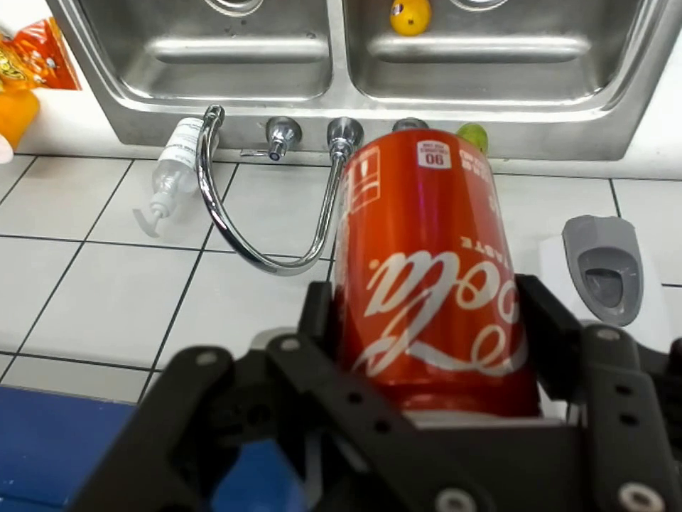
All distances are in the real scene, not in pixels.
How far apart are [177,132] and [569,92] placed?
1.930ft

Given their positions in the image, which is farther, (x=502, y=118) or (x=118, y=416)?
(x=502, y=118)

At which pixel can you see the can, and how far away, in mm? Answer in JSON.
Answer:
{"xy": [428, 214], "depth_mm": 149}

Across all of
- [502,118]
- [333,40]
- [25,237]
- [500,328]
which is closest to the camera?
[500,328]

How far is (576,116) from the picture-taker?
0.740m

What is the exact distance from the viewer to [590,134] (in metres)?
0.759

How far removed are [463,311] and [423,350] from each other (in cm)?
1.5

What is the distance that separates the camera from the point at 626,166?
0.799 meters

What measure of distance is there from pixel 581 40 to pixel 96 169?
830 millimetres

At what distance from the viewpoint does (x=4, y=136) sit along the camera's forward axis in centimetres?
79.1

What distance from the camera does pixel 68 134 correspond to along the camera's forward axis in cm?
91.9

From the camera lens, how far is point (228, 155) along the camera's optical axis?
90.1 cm

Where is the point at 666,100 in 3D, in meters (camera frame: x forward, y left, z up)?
(0.707, -0.436, 0.209)

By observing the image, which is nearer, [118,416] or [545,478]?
[545,478]

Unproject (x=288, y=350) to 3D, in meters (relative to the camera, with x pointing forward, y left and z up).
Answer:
(0.116, 0.012, -0.021)

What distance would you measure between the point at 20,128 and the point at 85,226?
7.46 inches

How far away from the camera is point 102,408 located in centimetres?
26.5

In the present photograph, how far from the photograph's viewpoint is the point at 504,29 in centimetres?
78.0
